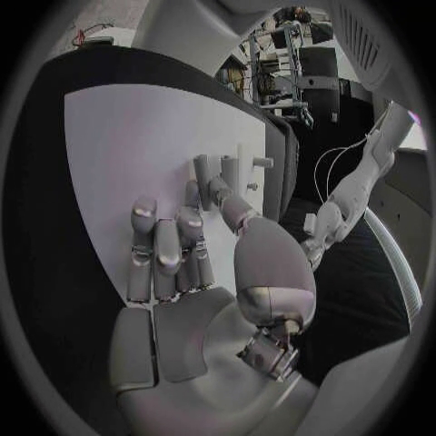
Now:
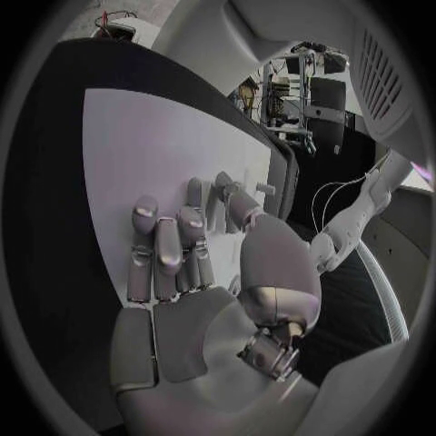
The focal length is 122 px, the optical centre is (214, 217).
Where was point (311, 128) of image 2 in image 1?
[305, 99]
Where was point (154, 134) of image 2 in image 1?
[137, 121]
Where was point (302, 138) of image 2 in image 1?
[298, 111]
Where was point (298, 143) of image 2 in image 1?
[294, 117]
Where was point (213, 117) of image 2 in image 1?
[196, 95]
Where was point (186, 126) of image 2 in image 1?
[169, 108]
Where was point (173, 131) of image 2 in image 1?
[156, 114]
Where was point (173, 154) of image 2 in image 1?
[159, 137]
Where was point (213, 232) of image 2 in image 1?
[213, 212]
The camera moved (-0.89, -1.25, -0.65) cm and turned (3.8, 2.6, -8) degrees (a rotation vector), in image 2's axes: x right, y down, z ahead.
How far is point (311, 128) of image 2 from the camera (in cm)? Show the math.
In image 1: (305, 99)
Lens distortion: too large to triangulate
Estimated depth ≈ 76.7 cm
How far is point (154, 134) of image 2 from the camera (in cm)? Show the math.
In image 1: (137, 121)
Lens distortion: too large to triangulate
Estimated depth ≈ 8.6 cm
